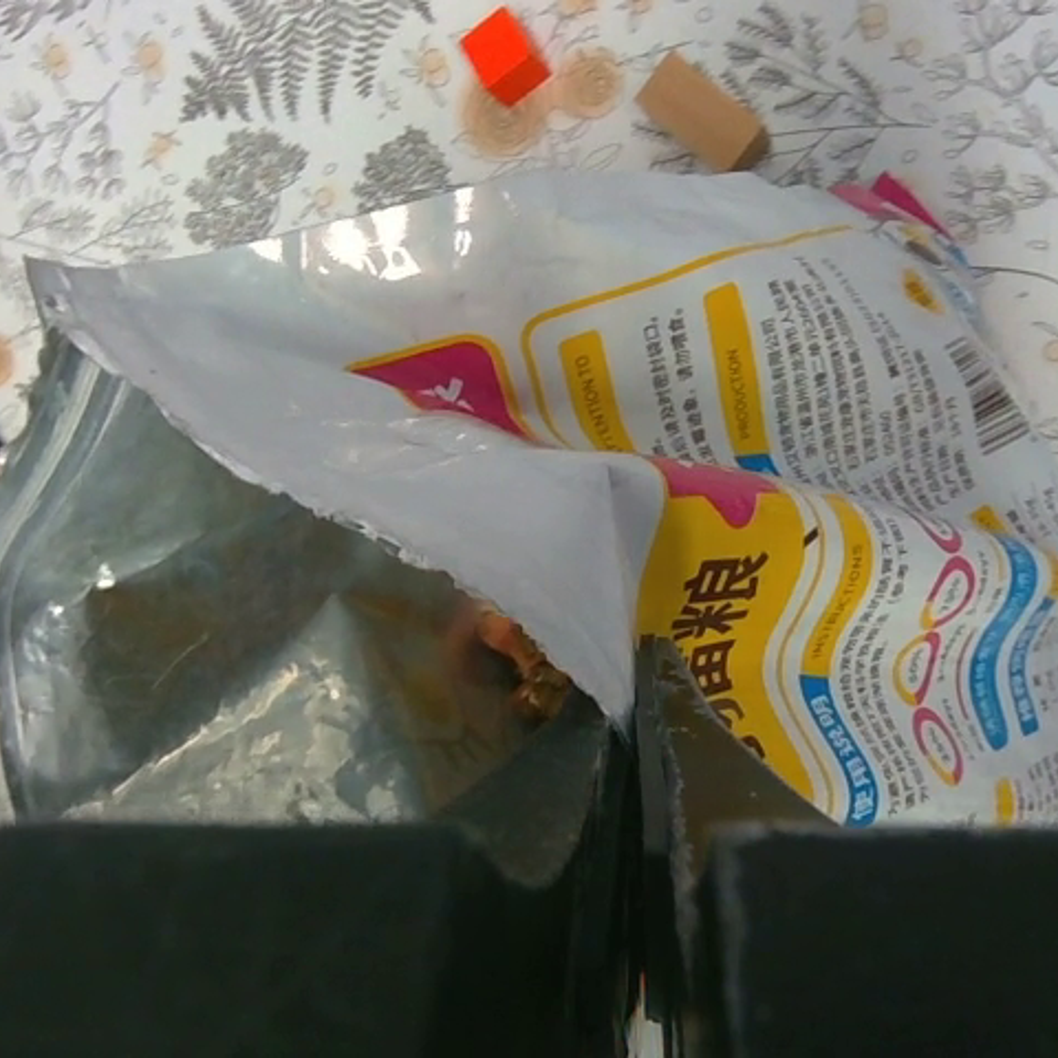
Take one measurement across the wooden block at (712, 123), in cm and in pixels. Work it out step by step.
True size ≈ 5.4 cm
Edges: (653, 74), (756, 160)
Apparent size = √((756 - 653)² + (160 - 74)²) = 134 px
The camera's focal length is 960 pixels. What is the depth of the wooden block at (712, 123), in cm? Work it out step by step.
Depth = focal length · true size / apparent size = 960 · 5.4 / 134 = 38.7 cm
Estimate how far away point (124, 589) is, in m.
0.154
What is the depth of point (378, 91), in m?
0.438
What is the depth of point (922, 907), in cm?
3.2
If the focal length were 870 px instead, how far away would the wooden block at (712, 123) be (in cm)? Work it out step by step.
Depth = focal length · true size / apparent size = 870 · 5.4 / 134 = 35.1 cm
